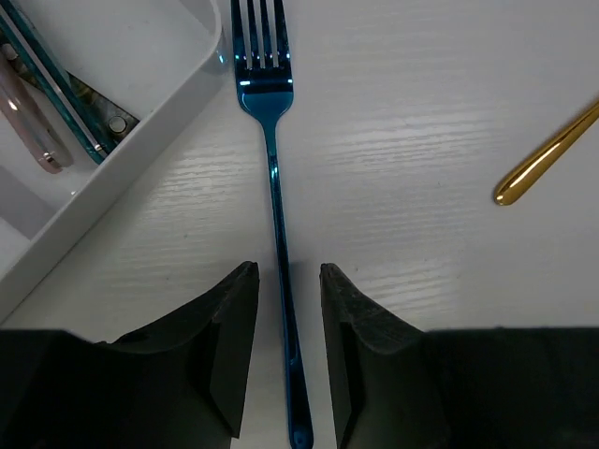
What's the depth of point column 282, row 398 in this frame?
It's roughly 17.0 centimeters from the lens.
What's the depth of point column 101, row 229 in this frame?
It's roughly 15.4 centimeters from the lens.
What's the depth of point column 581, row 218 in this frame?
It's roughly 17.4 centimeters from the lens.
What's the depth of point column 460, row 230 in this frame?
It's roughly 16.9 centimeters from the lens.
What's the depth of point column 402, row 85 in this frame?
It's roughly 15.9 centimeters from the lens.
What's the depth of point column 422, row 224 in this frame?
It's roughly 16.7 centimeters from the lens.
